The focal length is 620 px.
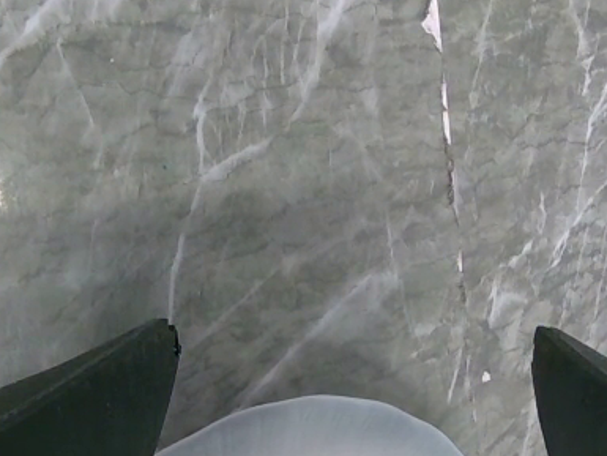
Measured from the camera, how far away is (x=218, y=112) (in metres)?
0.230

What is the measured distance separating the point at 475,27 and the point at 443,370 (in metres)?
0.155

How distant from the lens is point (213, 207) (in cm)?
22.9

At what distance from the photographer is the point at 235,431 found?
0.191 meters

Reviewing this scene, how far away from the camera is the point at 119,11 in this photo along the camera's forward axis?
0.217 meters

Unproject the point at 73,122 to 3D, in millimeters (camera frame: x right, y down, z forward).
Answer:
(-74, -34, 211)

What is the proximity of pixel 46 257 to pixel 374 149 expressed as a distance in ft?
0.421

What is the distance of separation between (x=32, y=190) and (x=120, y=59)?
0.170ft

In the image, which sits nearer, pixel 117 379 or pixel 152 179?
pixel 117 379

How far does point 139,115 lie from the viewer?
0.219m

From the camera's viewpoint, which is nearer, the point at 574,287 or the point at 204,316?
the point at 204,316

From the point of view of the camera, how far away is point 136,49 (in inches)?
8.64

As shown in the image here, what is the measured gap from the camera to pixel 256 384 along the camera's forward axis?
0.233 metres

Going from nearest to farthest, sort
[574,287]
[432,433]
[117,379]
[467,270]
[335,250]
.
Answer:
1. [117,379]
2. [432,433]
3. [335,250]
4. [467,270]
5. [574,287]

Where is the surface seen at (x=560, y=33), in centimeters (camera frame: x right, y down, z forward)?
(12.8, -9.7, 29.9)

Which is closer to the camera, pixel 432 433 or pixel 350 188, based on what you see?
pixel 432 433

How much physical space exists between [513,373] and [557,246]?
2.65 inches

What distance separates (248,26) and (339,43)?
38 millimetres

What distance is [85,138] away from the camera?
21.2 cm

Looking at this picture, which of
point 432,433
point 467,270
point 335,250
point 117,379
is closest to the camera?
point 117,379

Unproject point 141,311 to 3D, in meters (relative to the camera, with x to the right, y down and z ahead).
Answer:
(-0.055, 0.029, 0.218)

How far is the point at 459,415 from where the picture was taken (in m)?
0.271

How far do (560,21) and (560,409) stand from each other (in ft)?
0.794
